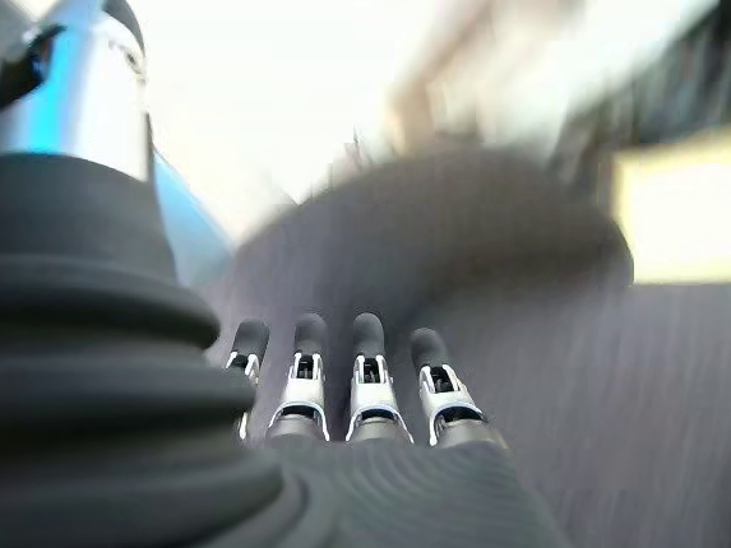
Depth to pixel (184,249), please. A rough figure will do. roughly 0.85 m
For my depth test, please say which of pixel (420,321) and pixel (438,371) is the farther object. pixel (420,321)
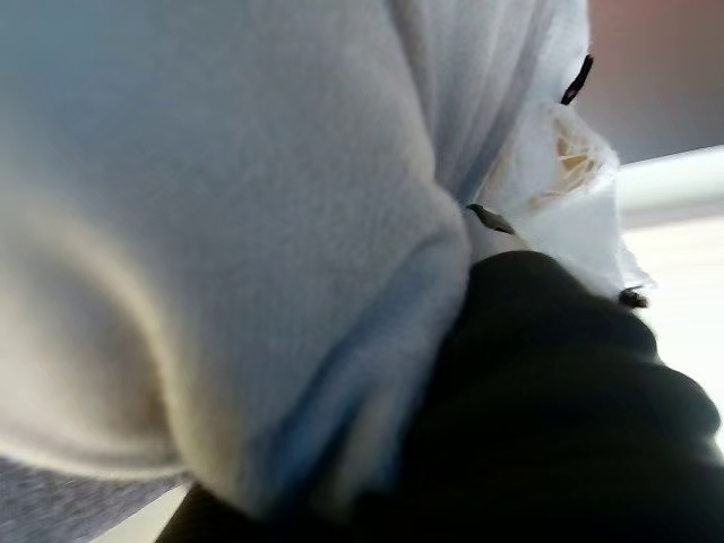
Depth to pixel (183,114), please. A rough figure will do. roughly 0.05 m
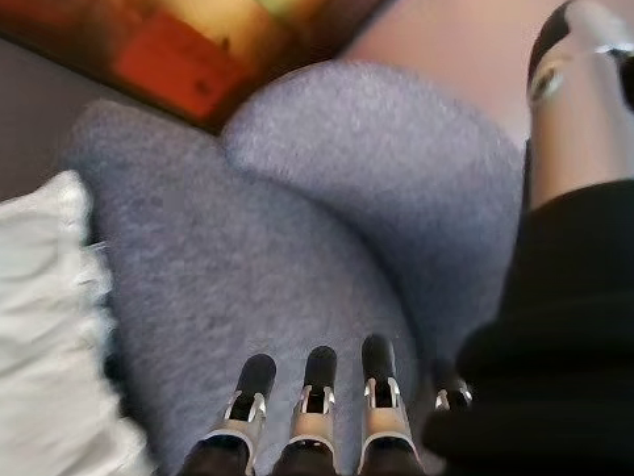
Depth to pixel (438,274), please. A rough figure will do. roughly 0.84 m
